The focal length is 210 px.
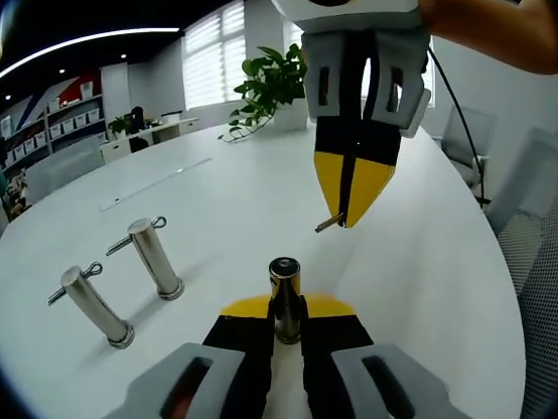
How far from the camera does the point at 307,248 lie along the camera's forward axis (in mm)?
194

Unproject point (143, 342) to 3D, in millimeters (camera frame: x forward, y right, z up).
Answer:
(106, -96, -96)

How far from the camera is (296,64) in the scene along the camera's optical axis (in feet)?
2.241

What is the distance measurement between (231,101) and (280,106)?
107.08 inches

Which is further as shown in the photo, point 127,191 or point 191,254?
point 127,191

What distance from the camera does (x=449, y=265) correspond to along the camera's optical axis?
0.145 metres

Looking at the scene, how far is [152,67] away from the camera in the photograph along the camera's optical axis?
11.892 ft

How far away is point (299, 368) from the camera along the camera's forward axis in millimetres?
98

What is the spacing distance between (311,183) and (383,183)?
0.217 metres

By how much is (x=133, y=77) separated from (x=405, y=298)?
5923 millimetres

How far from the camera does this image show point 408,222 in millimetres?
212

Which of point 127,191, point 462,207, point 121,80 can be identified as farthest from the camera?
point 121,80

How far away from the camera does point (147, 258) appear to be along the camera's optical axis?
5.00 inches

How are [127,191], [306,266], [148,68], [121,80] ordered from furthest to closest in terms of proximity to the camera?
[148,68]
[121,80]
[127,191]
[306,266]

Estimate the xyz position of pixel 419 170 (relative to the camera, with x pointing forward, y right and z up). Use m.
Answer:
(0.353, 0.280, 0.075)

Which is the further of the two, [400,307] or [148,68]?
[148,68]

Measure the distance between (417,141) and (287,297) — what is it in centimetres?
76.0

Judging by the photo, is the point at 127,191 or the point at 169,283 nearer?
the point at 169,283

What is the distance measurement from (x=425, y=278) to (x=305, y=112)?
74.4 centimetres

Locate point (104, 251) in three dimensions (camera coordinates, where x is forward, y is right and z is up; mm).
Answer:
(197, -219, -54)

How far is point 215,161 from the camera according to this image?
48.1 cm

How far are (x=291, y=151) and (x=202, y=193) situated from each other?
10.43 inches

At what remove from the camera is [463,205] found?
22.7 centimetres
